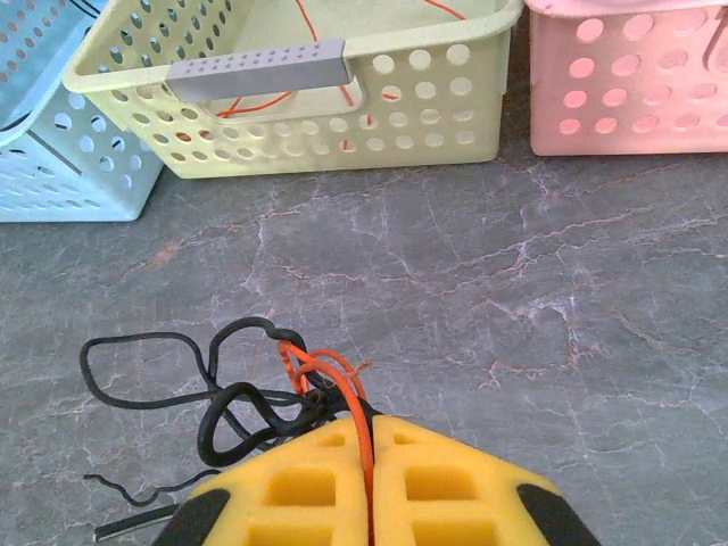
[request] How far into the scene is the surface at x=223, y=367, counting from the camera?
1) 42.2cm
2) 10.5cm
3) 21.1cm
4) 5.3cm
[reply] 3) 21.1cm
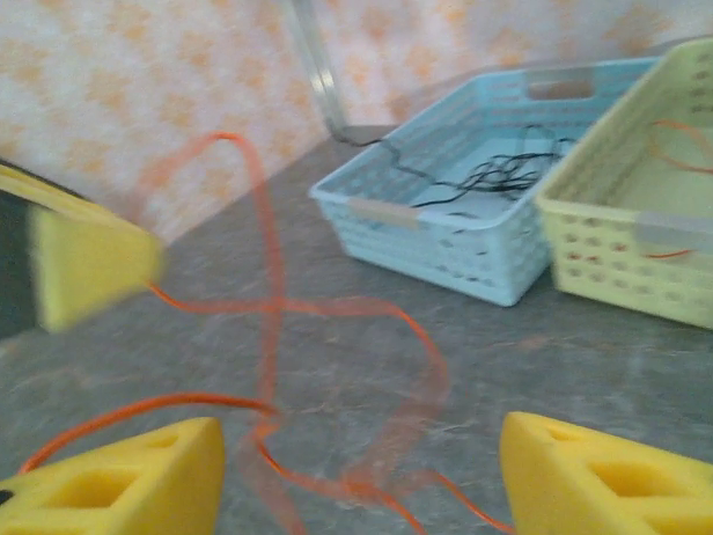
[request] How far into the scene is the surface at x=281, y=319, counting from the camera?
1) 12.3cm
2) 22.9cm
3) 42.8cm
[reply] 3) 42.8cm
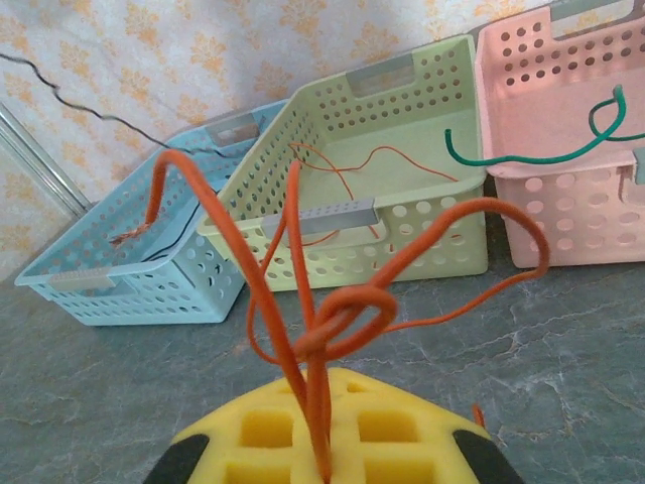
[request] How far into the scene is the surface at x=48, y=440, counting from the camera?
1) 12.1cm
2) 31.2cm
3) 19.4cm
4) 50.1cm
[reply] 2) 31.2cm
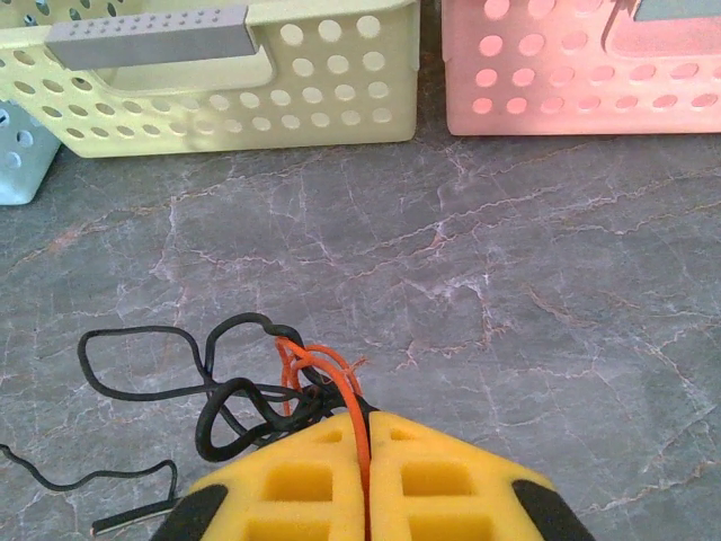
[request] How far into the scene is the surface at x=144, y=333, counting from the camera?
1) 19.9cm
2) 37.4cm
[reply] 1) 19.9cm
